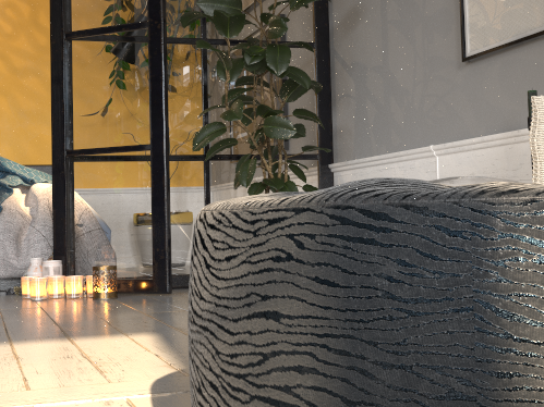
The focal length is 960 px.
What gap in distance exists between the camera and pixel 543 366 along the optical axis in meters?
0.77

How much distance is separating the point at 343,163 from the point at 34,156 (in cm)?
317

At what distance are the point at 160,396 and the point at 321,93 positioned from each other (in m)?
3.32

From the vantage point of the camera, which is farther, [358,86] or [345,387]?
[358,86]

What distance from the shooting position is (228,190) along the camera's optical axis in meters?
4.80

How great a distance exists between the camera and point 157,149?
14.0ft

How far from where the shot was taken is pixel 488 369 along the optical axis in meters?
0.78

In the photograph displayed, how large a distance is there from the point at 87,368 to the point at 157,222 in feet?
6.95

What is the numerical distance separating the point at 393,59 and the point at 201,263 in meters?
3.33

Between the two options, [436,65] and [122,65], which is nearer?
[436,65]

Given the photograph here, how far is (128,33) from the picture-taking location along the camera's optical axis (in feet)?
14.4

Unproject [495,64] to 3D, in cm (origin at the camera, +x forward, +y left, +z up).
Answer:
(339, -80, 50)

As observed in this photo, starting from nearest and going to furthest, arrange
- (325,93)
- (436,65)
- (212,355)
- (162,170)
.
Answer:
(212,355) → (436,65) → (162,170) → (325,93)

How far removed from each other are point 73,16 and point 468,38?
1954 millimetres

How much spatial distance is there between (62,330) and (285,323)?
224 cm

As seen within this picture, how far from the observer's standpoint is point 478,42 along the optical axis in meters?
3.46

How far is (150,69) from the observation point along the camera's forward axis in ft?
14.1

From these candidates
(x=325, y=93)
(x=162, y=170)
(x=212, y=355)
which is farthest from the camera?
(x=325, y=93)

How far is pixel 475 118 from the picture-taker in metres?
3.53

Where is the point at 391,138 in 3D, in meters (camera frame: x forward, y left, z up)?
(4.26, -0.53, 0.29)

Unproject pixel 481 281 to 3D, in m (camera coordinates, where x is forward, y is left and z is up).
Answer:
(0.79, -0.17, -0.06)

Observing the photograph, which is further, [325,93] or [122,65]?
[325,93]

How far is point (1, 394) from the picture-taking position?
1871 millimetres
